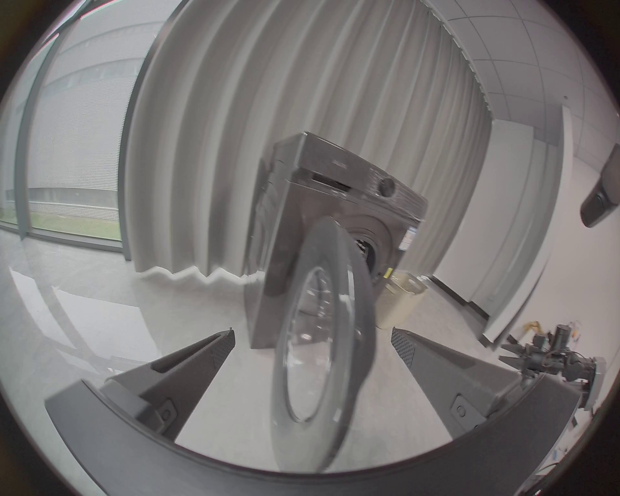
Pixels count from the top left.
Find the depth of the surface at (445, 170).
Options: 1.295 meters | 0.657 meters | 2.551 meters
1.295 meters
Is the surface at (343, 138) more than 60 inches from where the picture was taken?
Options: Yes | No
No
